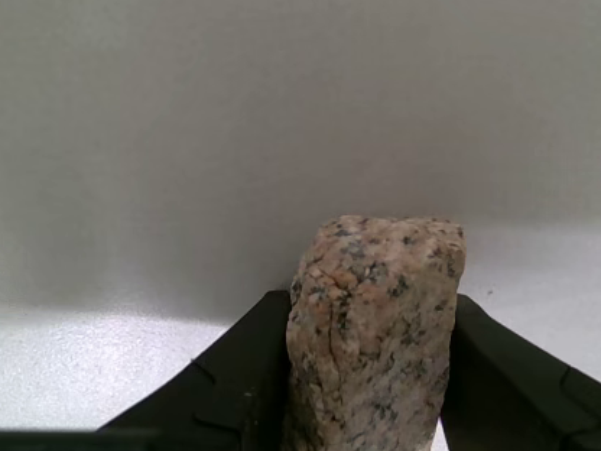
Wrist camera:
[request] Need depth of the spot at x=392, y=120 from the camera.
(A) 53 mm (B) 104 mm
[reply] B
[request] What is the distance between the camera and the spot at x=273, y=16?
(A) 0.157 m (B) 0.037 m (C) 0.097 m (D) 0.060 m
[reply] C
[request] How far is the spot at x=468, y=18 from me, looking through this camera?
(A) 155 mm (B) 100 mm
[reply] B
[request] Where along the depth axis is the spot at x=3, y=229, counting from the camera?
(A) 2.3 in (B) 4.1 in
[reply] B
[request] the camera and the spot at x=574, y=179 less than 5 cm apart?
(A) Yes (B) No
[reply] B
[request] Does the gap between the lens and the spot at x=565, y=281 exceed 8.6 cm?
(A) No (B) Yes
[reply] B
